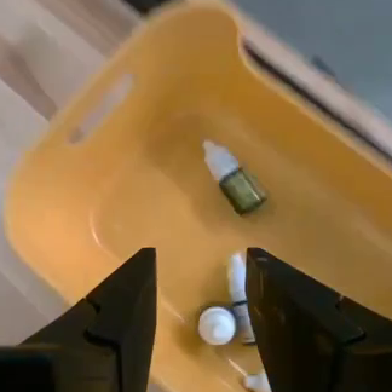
Prompt: What is the distance between the camera and the yellow bin located at 76,207? (Unit: centimeters) Reply in plain English.
Response: The yellow bin located at 76,207 sits 22.2 cm from the camera.

Prompt: What's the fingertip-to-target distance if the target is the white cap located at 220,159? (Unit: centimeters) Reply in plain English.
Response: The white cap located at 220,159 is located 13.4 cm from the end effector's fingertips.

Prompt: Checking alignment with the yellow bin located at 76,207: does the arm go left or right? Reply in plain English.
Response: The side of the gripper that the yellow bin located at 76,207 is on is the left.

